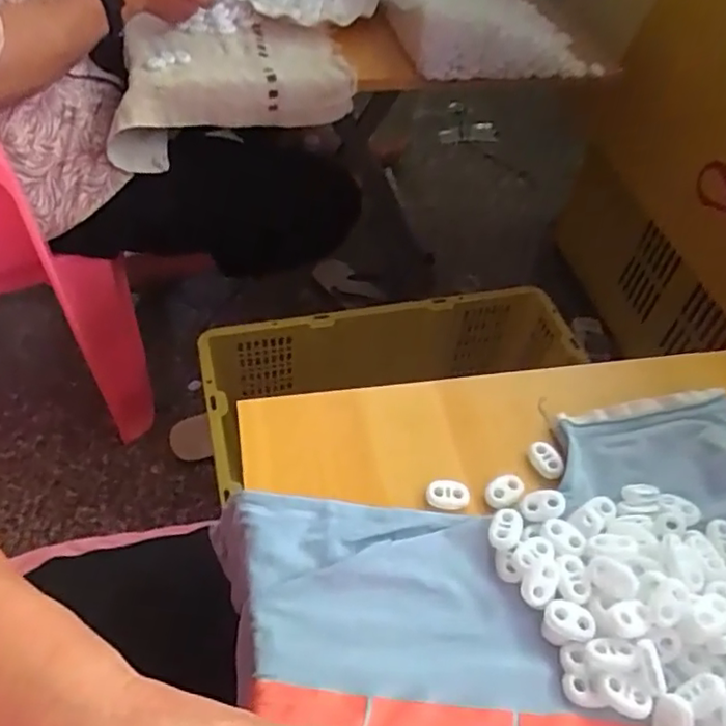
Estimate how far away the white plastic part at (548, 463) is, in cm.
35.1
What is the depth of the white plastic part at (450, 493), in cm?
33.2
